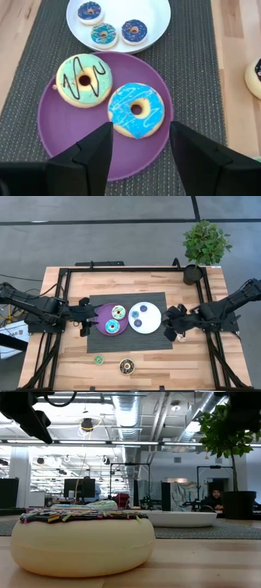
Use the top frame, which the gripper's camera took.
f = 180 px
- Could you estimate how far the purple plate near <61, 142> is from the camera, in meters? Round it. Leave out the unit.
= 0.25
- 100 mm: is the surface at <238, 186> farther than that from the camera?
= no
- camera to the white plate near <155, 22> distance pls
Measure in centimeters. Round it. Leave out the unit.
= 34
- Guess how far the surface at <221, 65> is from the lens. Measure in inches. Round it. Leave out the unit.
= 13
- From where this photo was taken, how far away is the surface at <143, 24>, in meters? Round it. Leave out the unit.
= 0.32
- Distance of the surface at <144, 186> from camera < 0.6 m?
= yes
